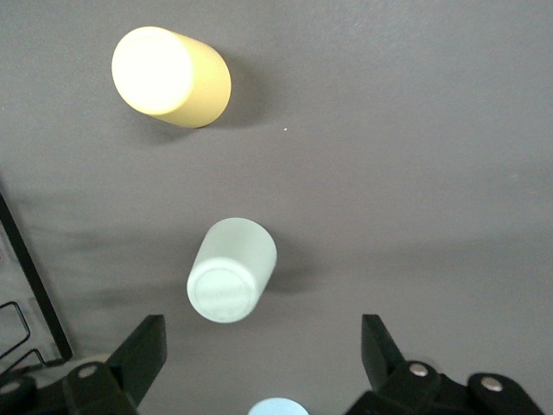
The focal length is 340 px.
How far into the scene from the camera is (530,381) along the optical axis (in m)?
0.369

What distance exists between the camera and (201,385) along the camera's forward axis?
38.0cm

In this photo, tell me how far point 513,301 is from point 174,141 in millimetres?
382

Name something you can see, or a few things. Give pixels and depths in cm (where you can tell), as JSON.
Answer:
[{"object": "holder", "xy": [30, 277], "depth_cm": 34.8}, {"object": "yellow cup", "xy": [171, 77], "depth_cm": 22.3}, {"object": "blue cup", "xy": [278, 406]}, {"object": "green cup", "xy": [232, 271], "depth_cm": 25.2}]

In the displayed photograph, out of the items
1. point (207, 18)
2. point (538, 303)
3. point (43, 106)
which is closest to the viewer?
point (207, 18)

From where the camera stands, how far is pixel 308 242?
33.6cm

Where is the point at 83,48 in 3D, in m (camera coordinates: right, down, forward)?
(-0.175, -0.143, 0.297)

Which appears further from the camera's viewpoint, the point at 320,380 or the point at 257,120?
the point at 320,380

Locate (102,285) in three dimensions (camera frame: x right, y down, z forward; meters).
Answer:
(-0.188, 0.082, 0.353)

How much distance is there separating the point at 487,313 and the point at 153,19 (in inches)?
17.15

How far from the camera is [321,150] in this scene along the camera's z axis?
1.029ft

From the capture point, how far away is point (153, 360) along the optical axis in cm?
13.8

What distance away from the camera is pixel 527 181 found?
316 mm

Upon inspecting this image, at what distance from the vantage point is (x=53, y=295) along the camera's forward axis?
357 millimetres

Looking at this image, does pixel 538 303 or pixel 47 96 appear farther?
pixel 538 303

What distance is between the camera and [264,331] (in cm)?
36.2

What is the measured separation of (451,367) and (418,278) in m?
0.118
